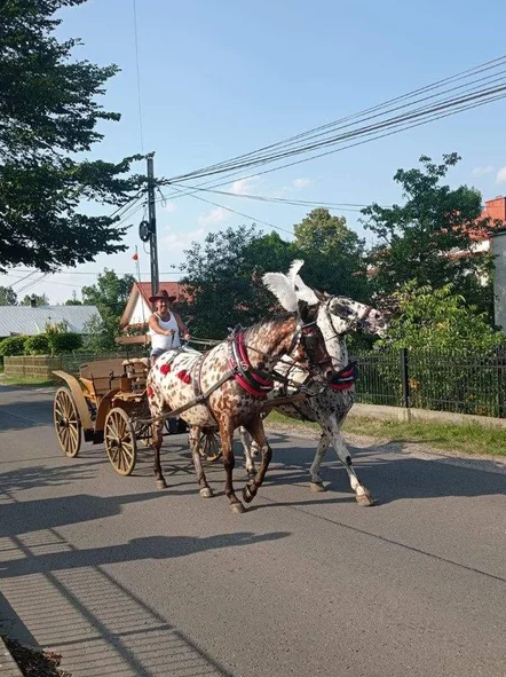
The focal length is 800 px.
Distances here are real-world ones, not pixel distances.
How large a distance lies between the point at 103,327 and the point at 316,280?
2461 centimetres

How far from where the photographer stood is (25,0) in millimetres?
23901

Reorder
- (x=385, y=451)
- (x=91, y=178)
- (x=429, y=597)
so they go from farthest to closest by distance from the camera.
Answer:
(x=91, y=178) → (x=385, y=451) → (x=429, y=597)

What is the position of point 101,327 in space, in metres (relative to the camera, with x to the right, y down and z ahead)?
(-9.41, -0.71, 49.74)

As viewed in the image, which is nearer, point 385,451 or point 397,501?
point 397,501

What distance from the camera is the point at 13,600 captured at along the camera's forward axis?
20.3 ft

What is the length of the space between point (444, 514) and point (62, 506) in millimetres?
4367

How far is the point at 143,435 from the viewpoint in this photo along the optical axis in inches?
459

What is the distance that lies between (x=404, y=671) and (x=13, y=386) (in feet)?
116

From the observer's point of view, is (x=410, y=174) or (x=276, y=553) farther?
(x=410, y=174)

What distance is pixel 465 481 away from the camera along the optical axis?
1007 centimetres

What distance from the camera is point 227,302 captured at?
25.3 metres

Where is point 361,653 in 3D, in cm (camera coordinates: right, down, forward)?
(67, 194, 491)

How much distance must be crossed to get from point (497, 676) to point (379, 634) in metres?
0.89

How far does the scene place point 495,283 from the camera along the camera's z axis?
3153 centimetres

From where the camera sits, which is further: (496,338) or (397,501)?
(496,338)

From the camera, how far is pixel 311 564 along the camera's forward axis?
674 cm

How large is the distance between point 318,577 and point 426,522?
1952 mm

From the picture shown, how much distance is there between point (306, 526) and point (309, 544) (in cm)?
66

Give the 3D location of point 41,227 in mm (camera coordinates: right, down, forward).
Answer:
(-6380, -3352, 24253)

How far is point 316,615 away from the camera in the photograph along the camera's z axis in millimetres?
5552

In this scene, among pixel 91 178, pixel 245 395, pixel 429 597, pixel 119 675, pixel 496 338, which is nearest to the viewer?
pixel 119 675

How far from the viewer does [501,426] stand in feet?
44.0
